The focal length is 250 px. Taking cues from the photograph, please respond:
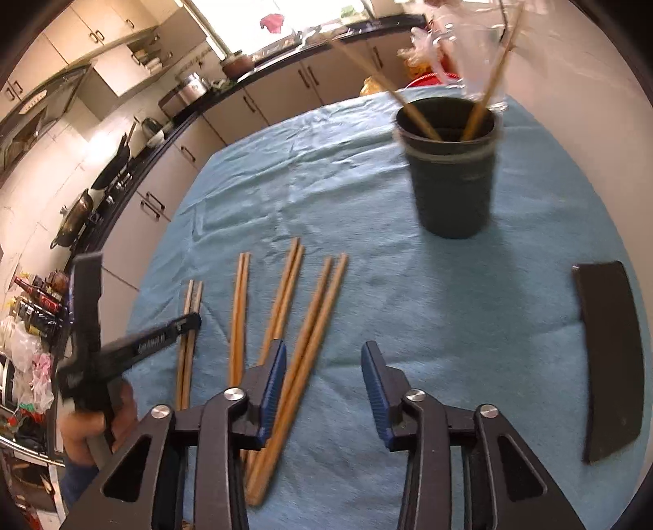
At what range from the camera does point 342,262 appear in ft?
0.738

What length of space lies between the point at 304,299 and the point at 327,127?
0.324m

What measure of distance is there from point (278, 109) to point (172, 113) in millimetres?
739

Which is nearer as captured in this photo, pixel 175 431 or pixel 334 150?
pixel 175 431

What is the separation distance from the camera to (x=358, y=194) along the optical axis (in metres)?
0.265

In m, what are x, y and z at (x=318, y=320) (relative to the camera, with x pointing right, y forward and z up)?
(-0.002, 0.204, -0.032)

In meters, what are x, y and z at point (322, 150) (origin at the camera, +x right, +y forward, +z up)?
(0.001, 0.340, 0.198)

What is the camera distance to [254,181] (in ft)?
1.225

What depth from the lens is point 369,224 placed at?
0.238 meters

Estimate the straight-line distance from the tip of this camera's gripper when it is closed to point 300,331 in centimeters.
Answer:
8.4

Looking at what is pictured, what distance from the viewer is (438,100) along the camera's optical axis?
0.480ft

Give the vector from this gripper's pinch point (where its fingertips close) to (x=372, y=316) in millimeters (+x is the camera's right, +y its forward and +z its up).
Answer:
(38, 64, 9)

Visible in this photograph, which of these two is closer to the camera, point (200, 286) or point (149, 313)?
point (200, 286)

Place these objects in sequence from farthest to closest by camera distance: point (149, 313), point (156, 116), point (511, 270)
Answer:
point (156, 116)
point (149, 313)
point (511, 270)

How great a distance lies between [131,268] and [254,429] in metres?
1.119

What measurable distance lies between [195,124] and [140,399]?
1555 mm

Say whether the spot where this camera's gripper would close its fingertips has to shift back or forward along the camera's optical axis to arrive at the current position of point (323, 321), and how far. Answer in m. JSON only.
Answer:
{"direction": "forward", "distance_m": 0.074}

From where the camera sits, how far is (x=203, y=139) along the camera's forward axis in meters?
1.246

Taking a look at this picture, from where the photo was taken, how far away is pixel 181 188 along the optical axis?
1.118m

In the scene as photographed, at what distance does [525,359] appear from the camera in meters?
0.126

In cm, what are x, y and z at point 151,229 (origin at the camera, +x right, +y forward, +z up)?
(-78.9, 95.0, 24.5)

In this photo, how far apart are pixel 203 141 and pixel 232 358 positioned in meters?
1.544

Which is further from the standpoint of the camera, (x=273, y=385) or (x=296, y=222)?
(x=296, y=222)

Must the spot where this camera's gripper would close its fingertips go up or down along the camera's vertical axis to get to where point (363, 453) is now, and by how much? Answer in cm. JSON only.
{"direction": "down", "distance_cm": 8.3}

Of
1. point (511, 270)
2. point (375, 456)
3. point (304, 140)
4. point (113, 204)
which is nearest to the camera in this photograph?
point (375, 456)

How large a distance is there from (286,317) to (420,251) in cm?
13.1

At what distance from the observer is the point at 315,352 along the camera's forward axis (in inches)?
7.62
